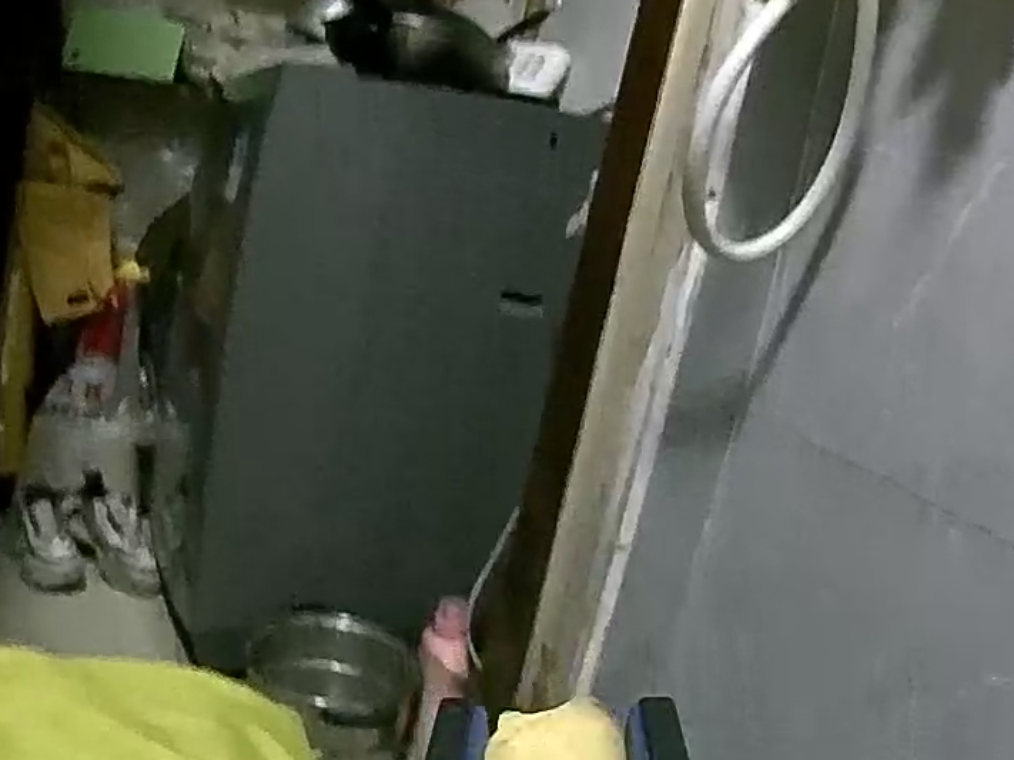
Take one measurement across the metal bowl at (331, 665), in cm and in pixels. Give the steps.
Actual size ≈ 22.9 cm
Opposite edges: (290, 614), (398, 756)
Size in pixels = √((398 - 290)² + (756 - 614)²) = 178 px
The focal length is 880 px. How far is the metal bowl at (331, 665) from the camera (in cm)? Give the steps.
Distance = focal length · actual size / size in pixels = 880 · 22.9 / 178 = 113.2 cm
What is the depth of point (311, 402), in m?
1.079
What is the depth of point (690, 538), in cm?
92.5
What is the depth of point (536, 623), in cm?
94.9
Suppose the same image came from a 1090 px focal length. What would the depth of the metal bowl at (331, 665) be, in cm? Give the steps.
Distance = focal length · actual size / size in pixels = 1090 · 22.9 / 178 = 140.2 cm
